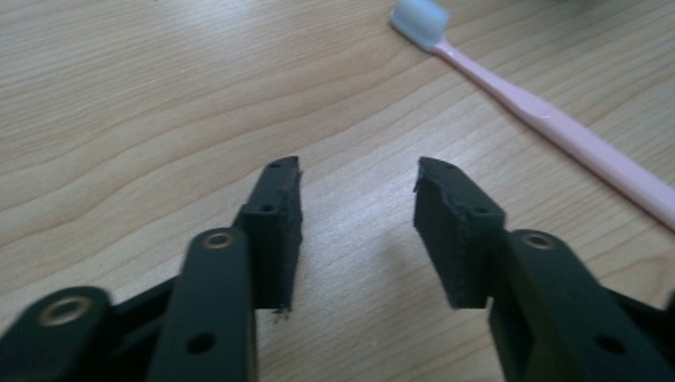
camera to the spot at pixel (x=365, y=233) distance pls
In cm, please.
Around 12.1 cm.

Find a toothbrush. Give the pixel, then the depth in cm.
(x=557, y=126), 14.2 cm

